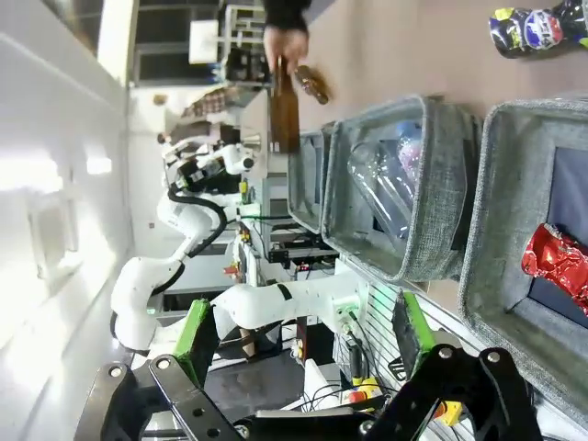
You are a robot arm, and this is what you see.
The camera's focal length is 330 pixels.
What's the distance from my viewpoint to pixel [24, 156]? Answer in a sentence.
I'd say 201.1 centimetres.
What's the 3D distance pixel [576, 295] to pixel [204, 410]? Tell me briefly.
Looks like 29.1 centimetres.
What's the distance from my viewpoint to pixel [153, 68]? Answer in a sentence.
It's 468.5 centimetres away.
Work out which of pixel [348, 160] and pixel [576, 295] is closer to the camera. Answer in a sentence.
Pretty sure it's pixel [576, 295].
